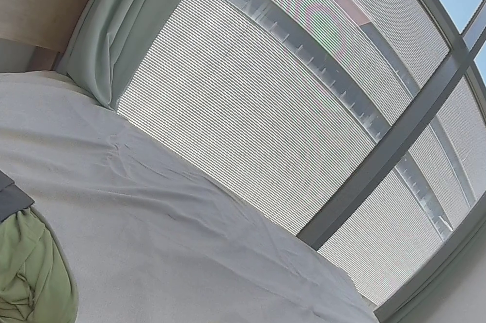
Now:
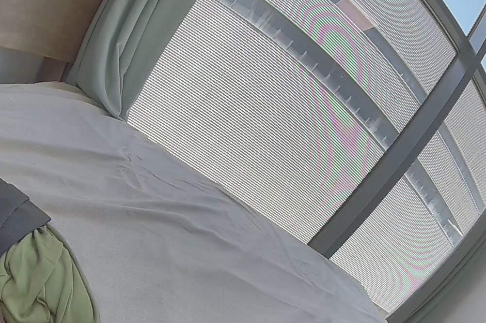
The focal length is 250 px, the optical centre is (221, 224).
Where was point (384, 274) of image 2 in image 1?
[372, 266]
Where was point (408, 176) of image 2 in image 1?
[400, 171]
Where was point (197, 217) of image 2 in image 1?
[183, 205]
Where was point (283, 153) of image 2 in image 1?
[272, 144]
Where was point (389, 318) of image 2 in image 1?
[376, 311]
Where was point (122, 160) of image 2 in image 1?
[109, 149]
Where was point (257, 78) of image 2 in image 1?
[247, 69]
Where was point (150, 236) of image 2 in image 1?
[133, 222]
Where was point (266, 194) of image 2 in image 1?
[255, 185]
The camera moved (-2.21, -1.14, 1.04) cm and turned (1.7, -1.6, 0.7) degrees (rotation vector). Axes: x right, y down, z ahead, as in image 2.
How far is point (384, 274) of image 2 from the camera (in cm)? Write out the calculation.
Match in image 1: (372, 266)
Lens distortion: too large to triangulate
Depth ≈ 155.8 cm
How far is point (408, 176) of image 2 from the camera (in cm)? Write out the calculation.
Match in image 1: (400, 171)
Lens distortion: too large to triangulate
Depth ≈ 125.0 cm
